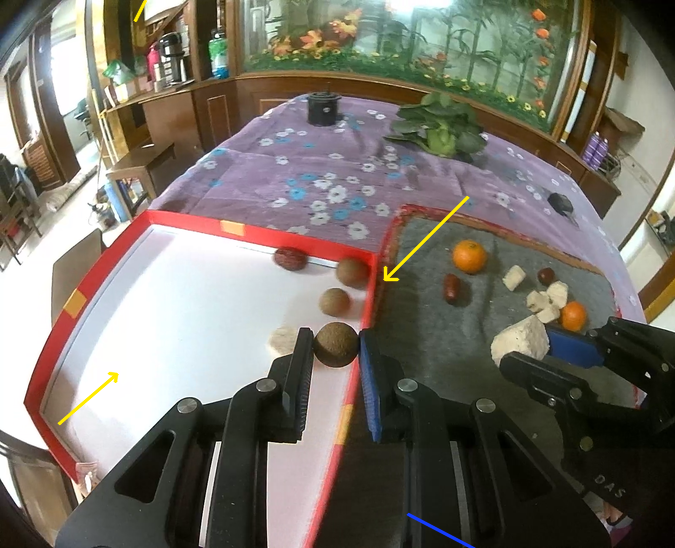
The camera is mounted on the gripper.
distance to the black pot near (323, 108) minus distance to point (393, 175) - 8.0 centimetres
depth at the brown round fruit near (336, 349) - 10.8 centimetres
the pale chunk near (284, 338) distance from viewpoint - 16.2 centimetres
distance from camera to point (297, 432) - 6.7 centimetres
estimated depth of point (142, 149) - 104.6 centimetres
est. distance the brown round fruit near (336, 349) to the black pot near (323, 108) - 46.6 centimetres
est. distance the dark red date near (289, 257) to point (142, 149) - 151.3 centimetres
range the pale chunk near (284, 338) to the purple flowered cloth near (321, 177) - 23.3 centimetres
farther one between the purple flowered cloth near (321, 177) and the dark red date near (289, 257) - the purple flowered cloth
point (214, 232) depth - 23.5 centimetres
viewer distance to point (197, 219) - 22.8 centimetres
